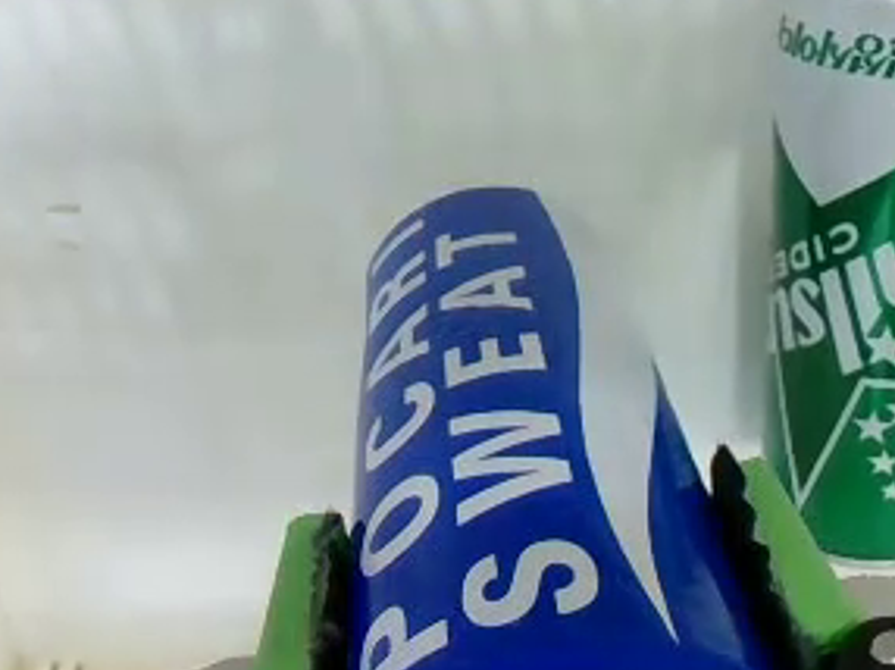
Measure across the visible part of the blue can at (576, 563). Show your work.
Actual span: about 4.3 cm
Edges: (355, 563), (733, 563)
Span in the image = 733 - 355 = 378 px
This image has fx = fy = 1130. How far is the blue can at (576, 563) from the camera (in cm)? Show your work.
Distance = focal length * actual span / span in the image = 1130 * 4.3 / 378 = 12.9 cm
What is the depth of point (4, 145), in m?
0.244
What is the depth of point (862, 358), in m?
0.215
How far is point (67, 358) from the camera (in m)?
0.266
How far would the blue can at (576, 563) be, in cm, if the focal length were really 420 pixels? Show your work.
Distance = focal length * actual span / span in the image = 420 * 4.3 / 378 = 4.8 cm
